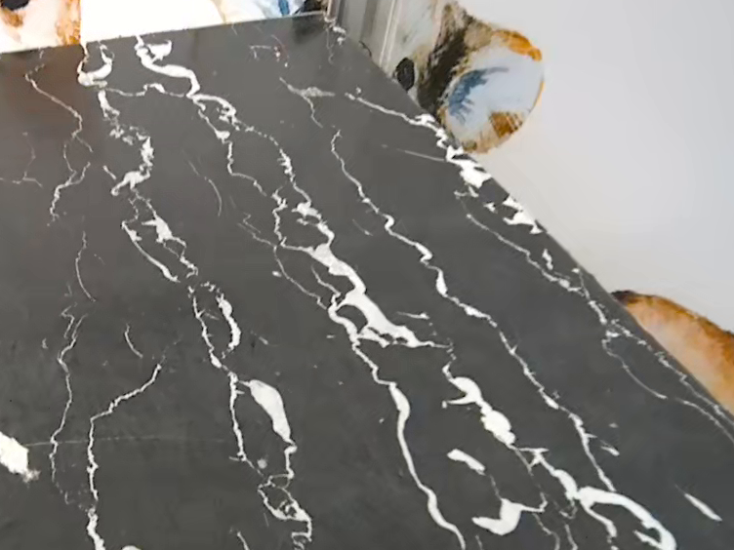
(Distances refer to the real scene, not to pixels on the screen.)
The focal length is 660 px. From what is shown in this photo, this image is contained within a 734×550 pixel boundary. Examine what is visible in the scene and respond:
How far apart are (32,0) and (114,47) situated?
6.1 centimetres

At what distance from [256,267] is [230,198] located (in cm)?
4.7

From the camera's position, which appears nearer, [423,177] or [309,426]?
[309,426]

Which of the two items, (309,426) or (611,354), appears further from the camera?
(611,354)

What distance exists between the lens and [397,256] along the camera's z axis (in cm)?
29.2

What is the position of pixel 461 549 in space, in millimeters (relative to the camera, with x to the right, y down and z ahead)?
(27, 75, 195)

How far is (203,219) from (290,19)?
0.683ft

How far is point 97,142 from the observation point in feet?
1.041

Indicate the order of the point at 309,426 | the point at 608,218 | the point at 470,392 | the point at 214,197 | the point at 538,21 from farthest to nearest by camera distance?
the point at 538,21 > the point at 608,218 > the point at 214,197 > the point at 470,392 > the point at 309,426

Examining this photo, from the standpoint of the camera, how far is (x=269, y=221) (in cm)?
29.4

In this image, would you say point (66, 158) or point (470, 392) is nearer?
point (470, 392)

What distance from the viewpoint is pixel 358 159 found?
1.127 ft

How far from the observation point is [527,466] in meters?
0.223

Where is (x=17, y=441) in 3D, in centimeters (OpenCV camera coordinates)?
(-11.0, 4.8, 18.5)

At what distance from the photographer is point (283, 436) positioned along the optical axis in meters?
0.211

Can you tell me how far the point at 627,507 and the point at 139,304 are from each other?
17.4cm

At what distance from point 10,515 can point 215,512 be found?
6.1 cm

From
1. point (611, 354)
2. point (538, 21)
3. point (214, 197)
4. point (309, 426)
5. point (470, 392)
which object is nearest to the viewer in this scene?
point (309, 426)

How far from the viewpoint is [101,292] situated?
0.795 feet

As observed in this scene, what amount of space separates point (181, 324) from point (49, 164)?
11.9 centimetres

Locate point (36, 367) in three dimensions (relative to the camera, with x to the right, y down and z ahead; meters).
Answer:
(-0.114, 0.028, 0.209)

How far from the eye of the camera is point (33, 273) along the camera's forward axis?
0.794 ft

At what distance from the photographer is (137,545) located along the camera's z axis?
0.556 ft
